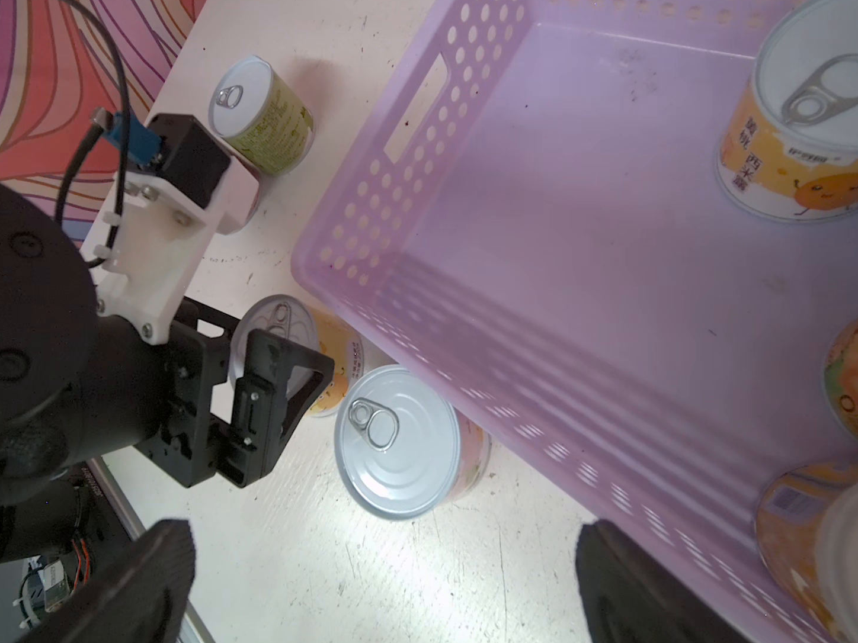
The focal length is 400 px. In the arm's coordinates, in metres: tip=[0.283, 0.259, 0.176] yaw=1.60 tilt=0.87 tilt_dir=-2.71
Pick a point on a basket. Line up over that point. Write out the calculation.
Basket: pixel (426, 166)
Spot straight below the gripper: (511, 493)
Gap right in the picture: about -0.037 m
Gap up in the picture: about 0.207 m
Picture right, in the arm's axes = (cos(yaw), sin(yaw)) = (cos(1.60), sin(1.60)) = (-0.029, 1.000)
Picture up, in the arm's axes = (-sin(yaw), cos(yaw)) = (-1.000, -0.029)
Move = gap right * picture right + gap up * picture up = -0.037 * (-0.029, 1.000) + 0.207 * (-1.000, -0.029) = (-0.206, -0.043) m
Target = tip + move = (0.283, 0.259) + (-0.206, -0.043) = (0.077, 0.216) m
Length of the move = sqrt((-0.206)^2 + (-0.043)^2) = 0.210 m
Lined up to begin with (within 0.02 m)? 0.210 >= 0.02, so no
